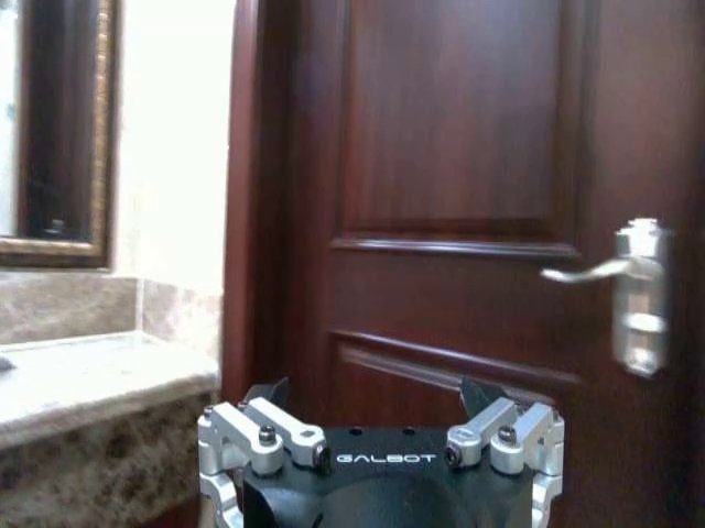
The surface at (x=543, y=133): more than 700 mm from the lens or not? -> no
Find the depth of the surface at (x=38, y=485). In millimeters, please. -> ~539 mm
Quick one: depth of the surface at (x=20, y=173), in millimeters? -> ~1500 mm
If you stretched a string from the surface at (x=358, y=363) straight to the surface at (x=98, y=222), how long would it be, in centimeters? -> ~68 cm
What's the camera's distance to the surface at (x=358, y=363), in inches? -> ~28 in
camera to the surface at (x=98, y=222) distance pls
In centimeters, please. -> ~86 cm
